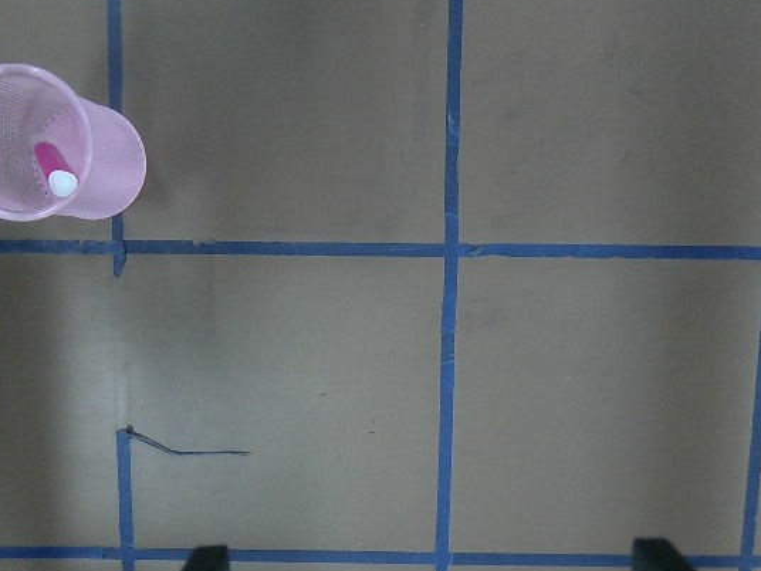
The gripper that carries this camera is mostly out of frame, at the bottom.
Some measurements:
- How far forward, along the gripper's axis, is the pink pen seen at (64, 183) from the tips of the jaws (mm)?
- 225 millimetres
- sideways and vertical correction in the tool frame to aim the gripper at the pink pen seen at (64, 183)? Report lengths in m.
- Left: 0.189 metres, then up: 0.110 metres
